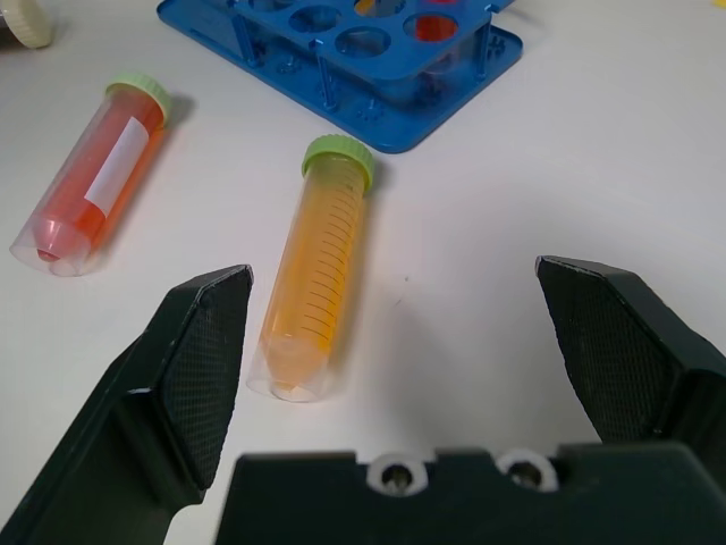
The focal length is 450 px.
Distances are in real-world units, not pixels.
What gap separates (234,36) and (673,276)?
27.9 cm

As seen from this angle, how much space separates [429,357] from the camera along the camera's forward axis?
17.4 centimetres

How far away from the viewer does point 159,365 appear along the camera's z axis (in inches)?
2.46

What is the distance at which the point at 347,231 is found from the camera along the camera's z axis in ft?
0.617

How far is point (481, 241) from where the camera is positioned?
0.200 m

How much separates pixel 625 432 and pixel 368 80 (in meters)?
0.184

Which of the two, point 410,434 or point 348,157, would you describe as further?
point 348,157

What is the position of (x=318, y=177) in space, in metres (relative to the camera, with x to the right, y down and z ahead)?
(-0.018, -0.042, 0.199)

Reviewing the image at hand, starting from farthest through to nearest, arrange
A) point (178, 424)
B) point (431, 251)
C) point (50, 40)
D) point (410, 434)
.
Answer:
point (50, 40)
point (431, 251)
point (410, 434)
point (178, 424)

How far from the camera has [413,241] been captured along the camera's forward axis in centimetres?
20.3

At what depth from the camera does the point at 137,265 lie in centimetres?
20.7

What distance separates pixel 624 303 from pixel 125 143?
236 millimetres

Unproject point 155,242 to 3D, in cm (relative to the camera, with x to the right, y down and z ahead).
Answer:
(-9.7, -1.4, 21.4)

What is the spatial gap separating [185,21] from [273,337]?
264mm

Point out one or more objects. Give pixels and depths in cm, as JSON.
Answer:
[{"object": "yellow tube", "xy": [315, 271], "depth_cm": 17.3}, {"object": "red tube", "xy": [98, 173], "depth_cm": 21.6}]

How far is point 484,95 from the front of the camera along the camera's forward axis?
9.91 inches

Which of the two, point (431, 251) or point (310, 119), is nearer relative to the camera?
point (431, 251)

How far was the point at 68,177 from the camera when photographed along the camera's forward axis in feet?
0.696
